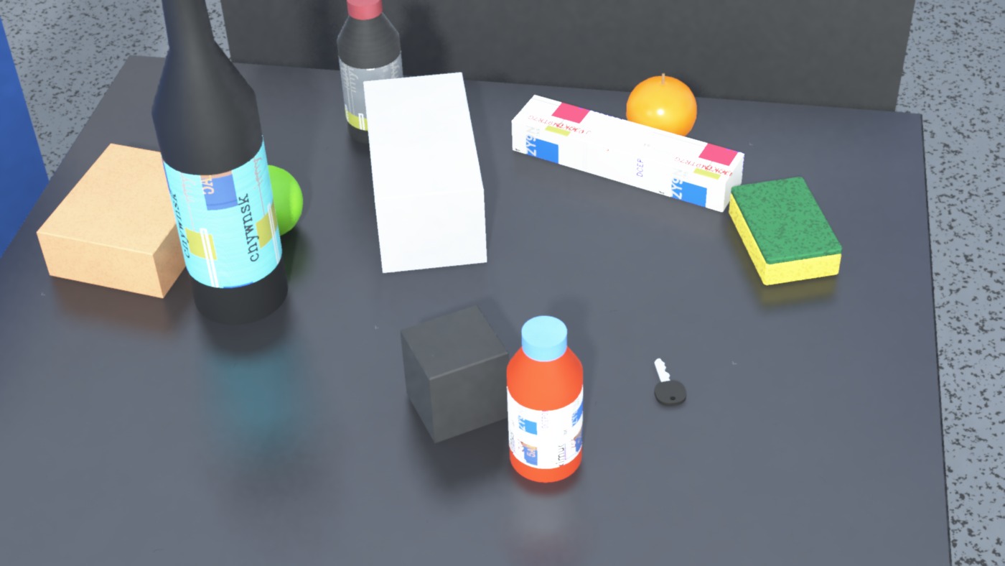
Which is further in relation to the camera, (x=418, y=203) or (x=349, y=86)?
(x=349, y=86)

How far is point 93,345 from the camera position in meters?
1.161

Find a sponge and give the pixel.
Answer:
[784, 230]

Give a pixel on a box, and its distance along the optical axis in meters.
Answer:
(117, 226), 1.193 meters

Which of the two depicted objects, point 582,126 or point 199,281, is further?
point 582,126

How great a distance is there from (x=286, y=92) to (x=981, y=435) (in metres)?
0.999

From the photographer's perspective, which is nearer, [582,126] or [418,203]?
[418,203]

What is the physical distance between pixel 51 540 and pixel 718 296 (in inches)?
21.17

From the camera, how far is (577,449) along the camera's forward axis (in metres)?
1.039

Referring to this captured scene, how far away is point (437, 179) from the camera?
1.178 m

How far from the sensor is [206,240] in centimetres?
111.6

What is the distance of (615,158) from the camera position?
128.0cm

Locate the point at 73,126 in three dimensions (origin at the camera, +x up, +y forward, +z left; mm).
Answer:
(255, 2409, 699)

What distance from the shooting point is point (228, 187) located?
1.084 meters

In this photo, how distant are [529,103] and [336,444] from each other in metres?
0.403

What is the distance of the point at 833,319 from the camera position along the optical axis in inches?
45.63

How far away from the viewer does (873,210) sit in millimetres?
1256

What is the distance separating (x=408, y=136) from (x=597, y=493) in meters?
0.358

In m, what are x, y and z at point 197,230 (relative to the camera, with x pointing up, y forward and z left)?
(0.039, 1.111, 0.229)
